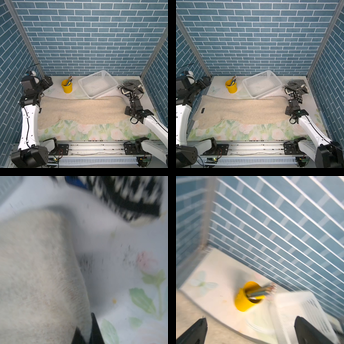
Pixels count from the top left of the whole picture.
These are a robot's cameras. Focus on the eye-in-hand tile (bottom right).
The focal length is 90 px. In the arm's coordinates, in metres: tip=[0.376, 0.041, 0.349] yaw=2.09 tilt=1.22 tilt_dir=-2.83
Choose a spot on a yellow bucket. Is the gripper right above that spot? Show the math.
Yellow bucket: at (247, 299)
Going straight down, the gripper lands at: (204, 340)
Gap right in the image ≈ 0.108 m
Gap up in the image ≈ 0.114 m
Image right, in the arm's axes = (cos(yaw), sin(yaw)) = (cos(2.09), sin(2.09)) = (-0.496, 0.868)
Image up, in the arm's axes = (-sin(yaw), cos(yaw)) = (-0.868, -0.496)
Move = gap right × image right + gap up × image up = 0.108 × (-0.496, 0.868) + 0.114 × (-0.868, -0.496) = (-0.153, 0.037) m
Target = tip + move = (0.376, 0.041) + (-0.153, 0.037) = (0.223, 0.078) m
Distance to move = √((-0.153)² + 0.037²) = 0.157 m
Lined up (within 0.02 m)? 0.157 ≥ 0.02, so no
